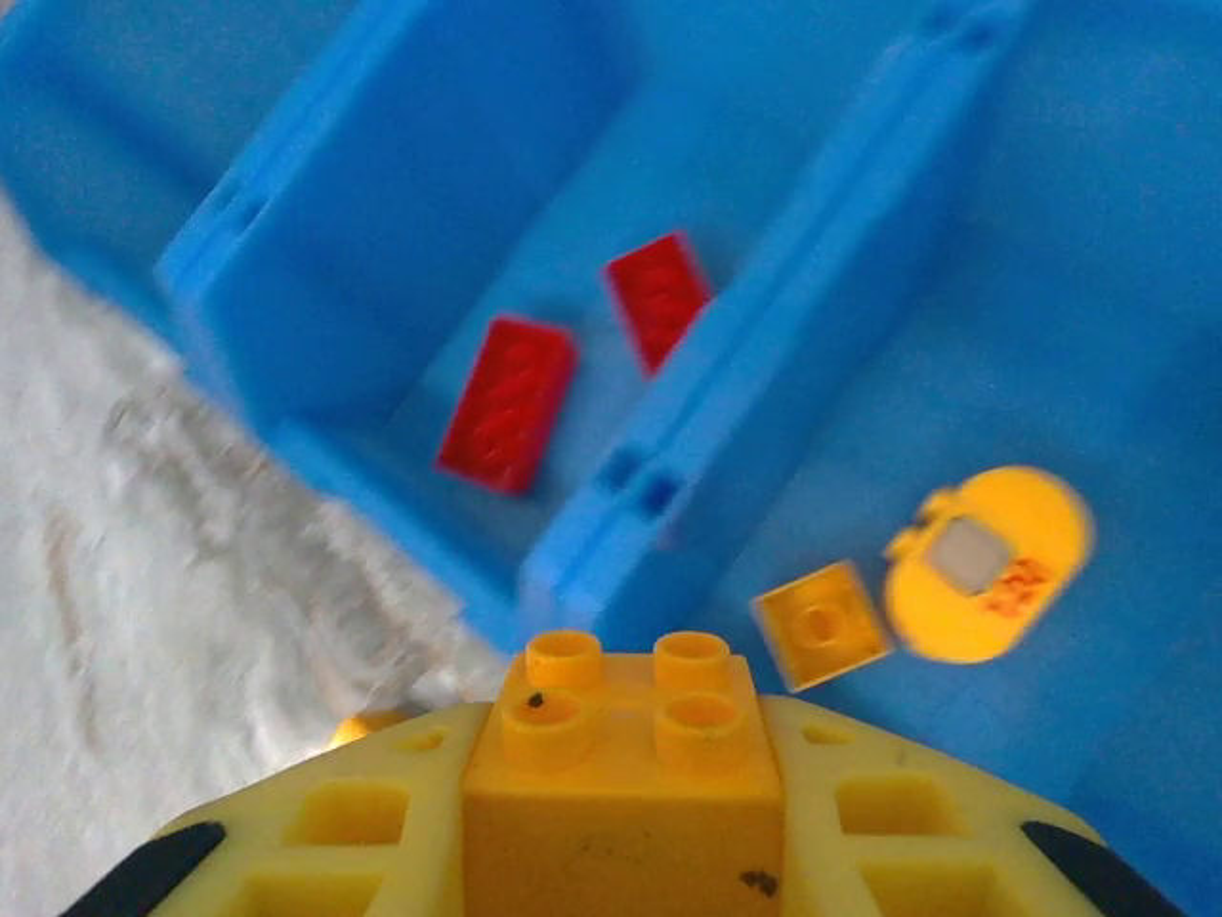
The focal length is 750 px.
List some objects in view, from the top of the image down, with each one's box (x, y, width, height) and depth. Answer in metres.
blue plastic bin: [525, 0, 697, 913], 0.268 m
blue plastic bin: [162, 0, 760, 646], 0.265 m
blue plastic bin: [0, 0, 353, 344], 0.311 m
red toy brick: [605, 233, 105, 141], 0.279 m
red toy brick: [437, 317, 140, 176], 0.282 m
yellow oval toy piece: [884, 466, 210, 197], 0.219 m

